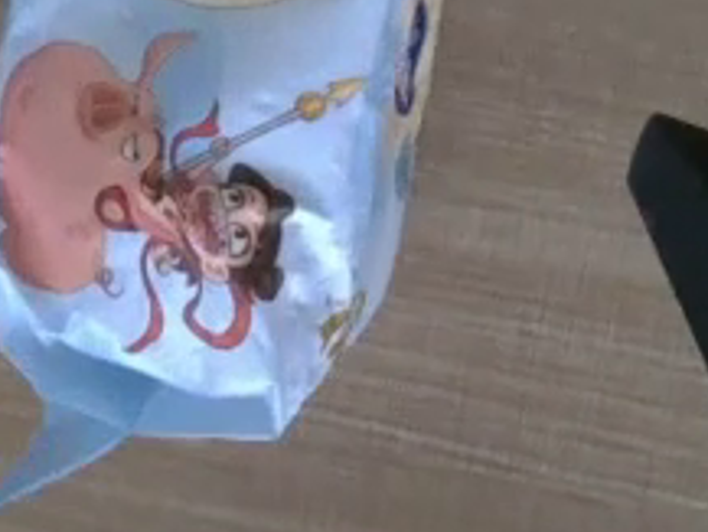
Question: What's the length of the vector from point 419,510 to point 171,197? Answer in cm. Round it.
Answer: 16 centimeters.

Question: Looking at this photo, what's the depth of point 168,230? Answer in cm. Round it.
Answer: 20 centimeters.

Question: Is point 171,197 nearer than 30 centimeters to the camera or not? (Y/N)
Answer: Y.

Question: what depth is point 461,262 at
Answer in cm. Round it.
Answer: 31 centimeters.

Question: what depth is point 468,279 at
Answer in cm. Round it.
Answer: 31 centimeters.

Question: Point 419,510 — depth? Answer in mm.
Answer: 319 millimeters.

